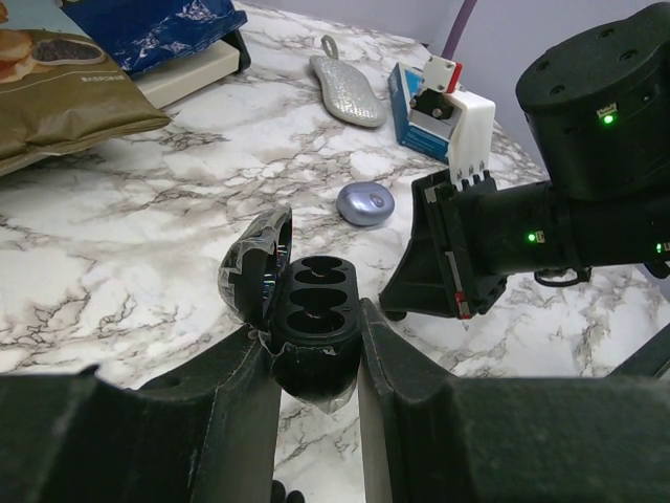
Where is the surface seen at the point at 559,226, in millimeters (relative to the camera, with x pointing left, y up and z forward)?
(-123, 16, 226)

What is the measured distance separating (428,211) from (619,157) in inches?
4.34

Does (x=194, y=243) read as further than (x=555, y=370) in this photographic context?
No

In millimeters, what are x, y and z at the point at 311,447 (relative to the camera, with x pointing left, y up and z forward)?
(17, -124, 265)

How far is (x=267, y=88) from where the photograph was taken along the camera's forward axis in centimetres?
51.1

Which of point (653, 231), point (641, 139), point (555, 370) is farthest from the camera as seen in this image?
point (555, 370)

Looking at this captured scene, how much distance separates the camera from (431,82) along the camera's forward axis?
0.255 metres

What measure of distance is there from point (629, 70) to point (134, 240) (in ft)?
1.014

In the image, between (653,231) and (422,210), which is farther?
(422,210)

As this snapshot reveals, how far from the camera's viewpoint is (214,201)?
1.180 ft

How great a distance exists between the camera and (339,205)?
1.343ft

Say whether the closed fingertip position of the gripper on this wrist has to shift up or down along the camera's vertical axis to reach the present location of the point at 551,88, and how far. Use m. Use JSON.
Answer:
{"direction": "up", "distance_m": 0.093}

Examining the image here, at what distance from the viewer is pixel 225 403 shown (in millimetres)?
70

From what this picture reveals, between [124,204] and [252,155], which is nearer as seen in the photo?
[124,204]

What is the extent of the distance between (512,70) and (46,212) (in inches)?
30.86

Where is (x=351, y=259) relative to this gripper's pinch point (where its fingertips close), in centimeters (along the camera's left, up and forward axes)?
(-1.9, 1.6, 23.5)

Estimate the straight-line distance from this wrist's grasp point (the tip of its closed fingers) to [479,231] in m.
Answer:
0.151

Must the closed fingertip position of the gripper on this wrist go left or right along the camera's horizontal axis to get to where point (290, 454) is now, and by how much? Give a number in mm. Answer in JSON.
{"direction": "left", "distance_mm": 23}

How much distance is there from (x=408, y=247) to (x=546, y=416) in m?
0.277

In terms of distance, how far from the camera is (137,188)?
13.19 inches

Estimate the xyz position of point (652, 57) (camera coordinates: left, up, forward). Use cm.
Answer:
(-12.1, 7.6, 15.6)

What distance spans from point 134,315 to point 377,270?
212mm

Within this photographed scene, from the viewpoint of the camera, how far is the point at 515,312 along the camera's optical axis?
436mm

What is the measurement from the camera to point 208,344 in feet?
0.915

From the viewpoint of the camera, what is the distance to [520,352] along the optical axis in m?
0.402

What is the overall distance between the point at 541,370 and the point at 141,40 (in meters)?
0.481

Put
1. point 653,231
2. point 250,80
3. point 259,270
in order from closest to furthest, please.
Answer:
1. point 259,270
2. point 653,231
3. point 250,80
